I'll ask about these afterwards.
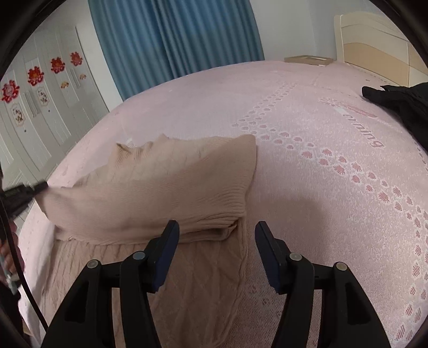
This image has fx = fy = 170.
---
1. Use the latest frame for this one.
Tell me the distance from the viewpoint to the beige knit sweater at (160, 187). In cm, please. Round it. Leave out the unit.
19
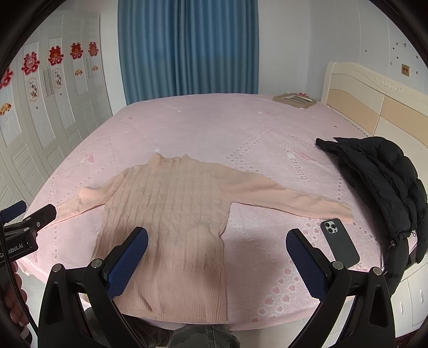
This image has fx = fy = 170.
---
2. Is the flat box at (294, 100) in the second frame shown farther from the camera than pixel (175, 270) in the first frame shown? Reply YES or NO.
YES
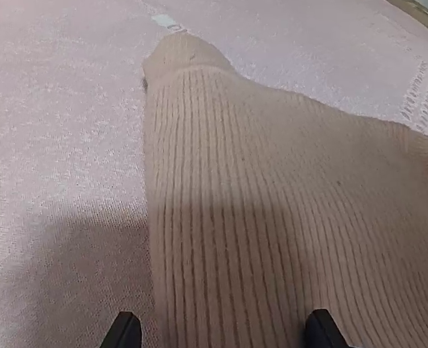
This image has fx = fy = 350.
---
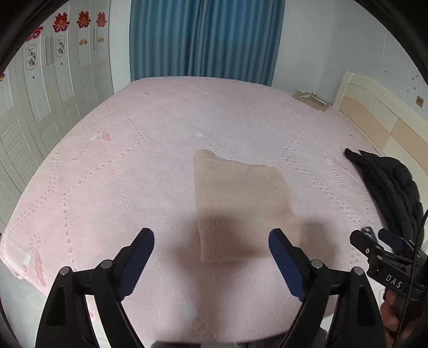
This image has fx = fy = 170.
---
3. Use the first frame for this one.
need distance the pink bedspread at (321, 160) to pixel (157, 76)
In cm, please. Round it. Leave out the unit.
196
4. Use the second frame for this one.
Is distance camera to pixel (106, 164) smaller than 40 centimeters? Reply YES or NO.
NO
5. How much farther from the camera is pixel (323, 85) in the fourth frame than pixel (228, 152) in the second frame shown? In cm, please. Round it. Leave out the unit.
89
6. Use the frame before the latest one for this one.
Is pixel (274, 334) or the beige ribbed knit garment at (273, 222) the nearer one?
pixel (274, 334)
